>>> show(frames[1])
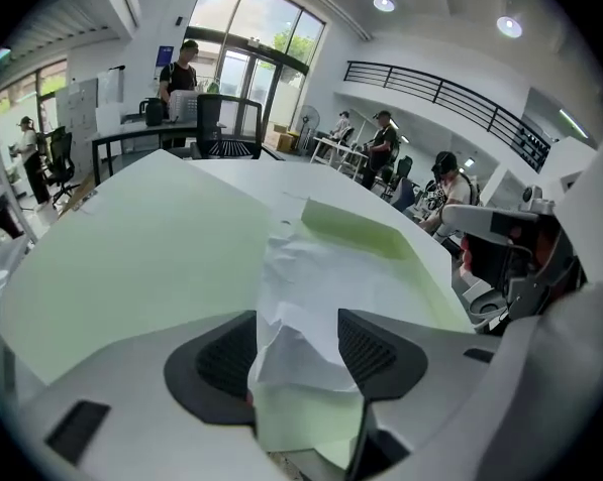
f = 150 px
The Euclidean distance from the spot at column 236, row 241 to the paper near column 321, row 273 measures 13.3 cm.
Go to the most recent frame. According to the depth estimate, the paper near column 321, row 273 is 22.8 cm from the camera.
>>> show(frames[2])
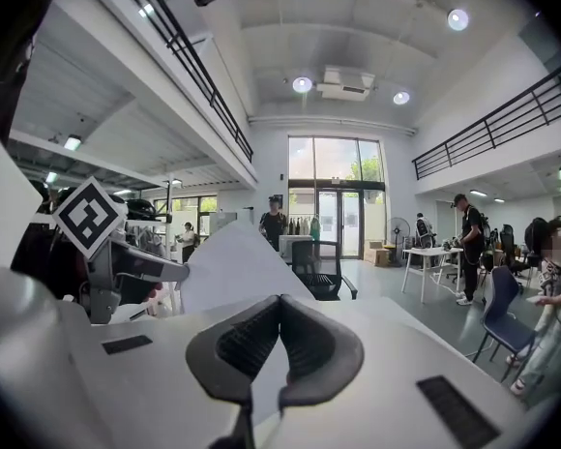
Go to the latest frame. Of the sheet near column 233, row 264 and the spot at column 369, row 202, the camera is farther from the spot at column 369, row 202.
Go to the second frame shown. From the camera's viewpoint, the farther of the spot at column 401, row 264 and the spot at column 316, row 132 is the spot at column 316, row 132.
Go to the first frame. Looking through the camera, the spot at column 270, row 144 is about 422.2 cm away.
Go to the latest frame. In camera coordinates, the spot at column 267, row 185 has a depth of 477.8 cm.
